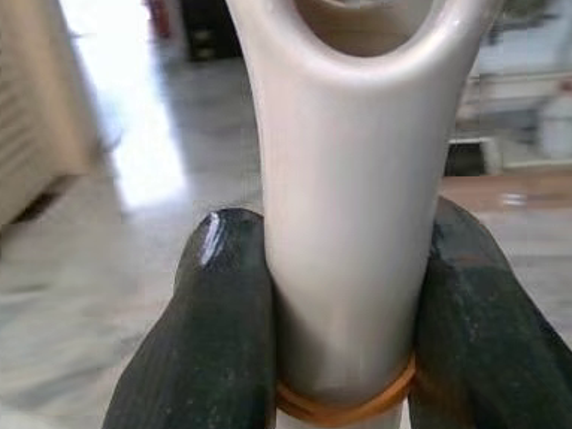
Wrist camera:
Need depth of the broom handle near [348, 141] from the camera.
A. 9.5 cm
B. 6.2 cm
B.
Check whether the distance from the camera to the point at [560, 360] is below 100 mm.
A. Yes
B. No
A.
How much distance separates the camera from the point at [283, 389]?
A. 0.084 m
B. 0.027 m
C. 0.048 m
A.
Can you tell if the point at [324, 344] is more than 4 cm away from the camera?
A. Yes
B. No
A.
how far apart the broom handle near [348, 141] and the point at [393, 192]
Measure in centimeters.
0.8 cm
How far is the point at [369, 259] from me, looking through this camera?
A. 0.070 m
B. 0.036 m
A.
